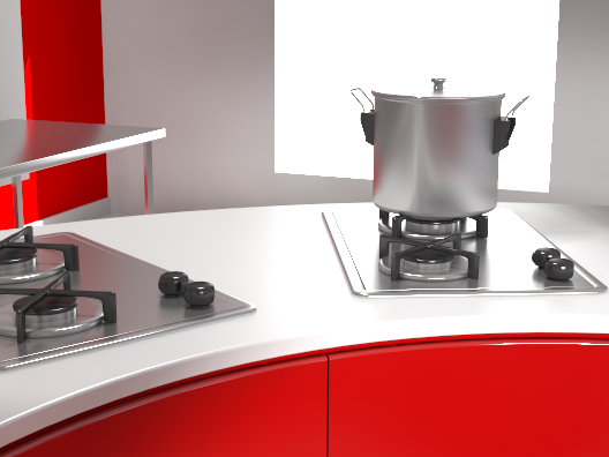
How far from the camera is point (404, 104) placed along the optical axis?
1365 millimetres

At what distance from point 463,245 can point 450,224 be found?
7 cm

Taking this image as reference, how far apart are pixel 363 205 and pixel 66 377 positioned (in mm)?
810

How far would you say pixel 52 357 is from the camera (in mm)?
955

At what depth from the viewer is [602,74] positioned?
181 inches

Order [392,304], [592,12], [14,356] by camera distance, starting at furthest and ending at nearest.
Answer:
1. [592,12]
2. [392,304]
3. [14,356]

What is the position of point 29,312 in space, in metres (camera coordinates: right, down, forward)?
(-0.27, 0.08, 1.03)

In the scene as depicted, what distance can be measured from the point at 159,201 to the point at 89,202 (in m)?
0.37

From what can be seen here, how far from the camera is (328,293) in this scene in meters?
1.17

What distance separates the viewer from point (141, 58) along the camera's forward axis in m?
5.43

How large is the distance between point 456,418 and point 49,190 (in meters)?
4.32

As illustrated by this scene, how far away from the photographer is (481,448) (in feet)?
3.69

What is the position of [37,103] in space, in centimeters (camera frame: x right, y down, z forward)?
(-130, -61, 501)

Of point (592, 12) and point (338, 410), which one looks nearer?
point (338, 410)

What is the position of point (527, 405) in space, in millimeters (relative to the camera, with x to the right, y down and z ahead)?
(245, 194, 1117)

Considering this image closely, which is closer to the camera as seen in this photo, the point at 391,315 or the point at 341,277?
the point at 391,315

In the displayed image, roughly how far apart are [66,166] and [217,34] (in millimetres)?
1031

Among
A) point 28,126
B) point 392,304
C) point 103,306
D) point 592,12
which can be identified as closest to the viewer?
point 103,306

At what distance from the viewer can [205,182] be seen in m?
5.45

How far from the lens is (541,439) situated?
1127 mm

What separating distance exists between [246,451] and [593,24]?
3.96 metres

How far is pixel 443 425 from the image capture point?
1.11 m

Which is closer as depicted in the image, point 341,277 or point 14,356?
point 14,356
